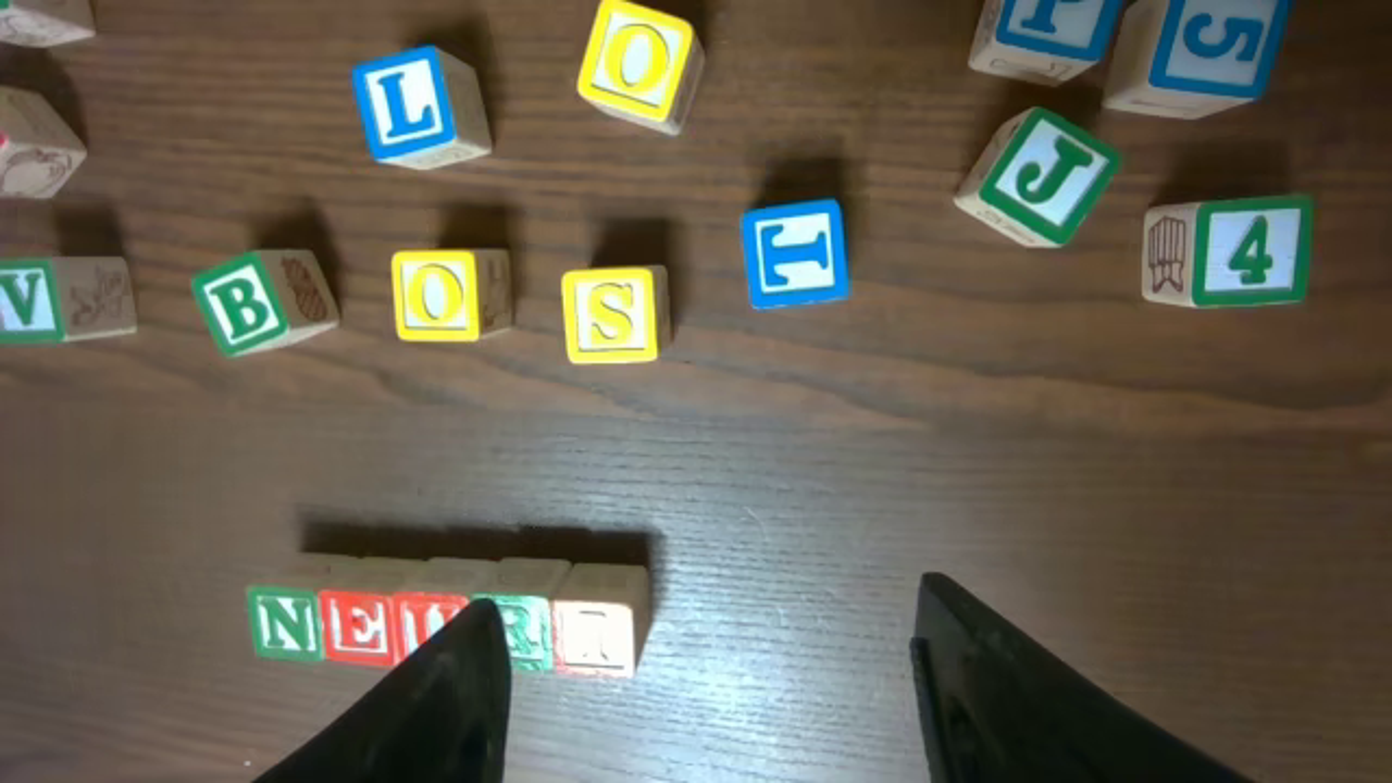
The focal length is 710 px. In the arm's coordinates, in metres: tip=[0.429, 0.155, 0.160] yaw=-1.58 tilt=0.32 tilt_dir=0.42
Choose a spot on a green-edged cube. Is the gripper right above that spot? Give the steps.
Green-edged cube: pixel (264, 294)
Going straight down, the gripper lands at: (752, 421)
Offset right in the image ~ -0.166 m
Offset up in the image ~ 0.044 m
Image right, in the arm's axes = (cos(yaw), sin(yaw)) = (cos(-1.58), sin(-1.58)) = (-0.009, -1.000)
Image up, in the arm's axes = (-sin(yaw), cos(yaw)) = (1.000, -0.009)
Move = offset right * image right + offset up * image up = -0.166 * (-0.009, -1.000) + 0.044 * (1.000, -0.009) = (0.045, 0.166) m
Goal = tip + move = (0.429, 0.155) + (0.045, 0.166) = (0.474, 0.321) m
Distance to move = sqrt(0.045**2 + 0.166**2) = 0.172 m
Lined up (within 0.02 m)? 0.172 >= 0.02, so no
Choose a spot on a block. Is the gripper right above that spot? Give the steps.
Block: pixel (644, 55)
Going straight down, the gripper lands at: (752, 421)
Offset right in the image ~ -0.032 m
Offset up in the image ~ 0.117 m
Image right, in the arm's axes = (cos(yaw), sin(yaw)) = (cos(-1.58), sin(-1.58)) = (-0.009, -1.000)
Image up, in the arm's axes = (-sin(yaw), cos(yaw)) = (1.000, -0.009)
Move = offset right * image right + offset up * image up = -0.032 * (-0.009, -1.000) + 0.117 * (1.000, -0.009) = (0.117, 0.031) m
Goal = tip + move = (0.429, 0.155) + (0.117, 0.031) = (0.546, 0.186) m
Distance to move = sqrt(0.117**2 + 0.031**2) = 0.121 m
Lined up (within 0.02 m)? 0.121 >= 0.02, so no
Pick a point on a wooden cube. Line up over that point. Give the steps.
Wooden cube: pixel (1197, 44)
Going straight down, the gripper lands at: (752, 421)
Offset right in the image ~ 0.122 m
Offset up in the image ~ 0.114 m
Image right, in the arm's axes = (cos(yaw), sin(yaw)) = (cos(-1.58), sin(-1.58)) = (-0.009, -1.000)
Image up, in the arm's axes = (-sin(yaw), cos(yaw)) = (1.000, -0.009)
Move = offset right * image right + offset up * image up = 0.122 * (-0.009, -1.000) + 0.114 * (1.000, -0.009) = (0.113, -0.123) m
Goal = tip + move = (0.429, 0.155) + (0.113, -0.123) = (0.542, 0.032) m
Distance to move = sqrt(0.113**2 + (-0.123)**2) = 0.167 m
Already lined up (within 0.02 m)? 0.167 >= 0.02, so no
